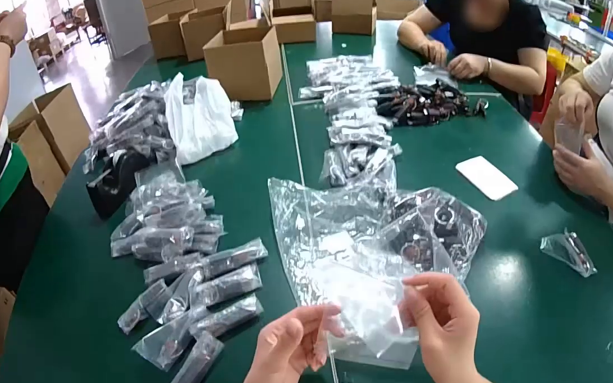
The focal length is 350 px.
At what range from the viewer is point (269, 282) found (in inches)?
18.34

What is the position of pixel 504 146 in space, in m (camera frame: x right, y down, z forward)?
(0.434, -0.116, 0.673)

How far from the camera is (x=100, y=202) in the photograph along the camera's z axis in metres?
0.581

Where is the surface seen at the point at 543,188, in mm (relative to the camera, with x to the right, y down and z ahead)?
(469, -25, 572)

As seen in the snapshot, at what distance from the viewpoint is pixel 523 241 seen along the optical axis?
47.9cm

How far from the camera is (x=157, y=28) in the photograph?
3.830 feet

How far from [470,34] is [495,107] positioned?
0.452 m

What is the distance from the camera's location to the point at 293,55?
3.701 feet

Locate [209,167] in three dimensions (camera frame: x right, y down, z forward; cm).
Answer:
(-20.5, -5.5, 71.3)

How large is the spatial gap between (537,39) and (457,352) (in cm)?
109.4

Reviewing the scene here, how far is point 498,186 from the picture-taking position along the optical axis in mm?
575

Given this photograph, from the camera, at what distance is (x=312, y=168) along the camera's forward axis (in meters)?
0.650

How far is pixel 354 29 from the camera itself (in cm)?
124.8

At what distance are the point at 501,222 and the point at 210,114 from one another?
606 millimetres

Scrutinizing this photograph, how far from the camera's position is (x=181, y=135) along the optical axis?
2.248 ft
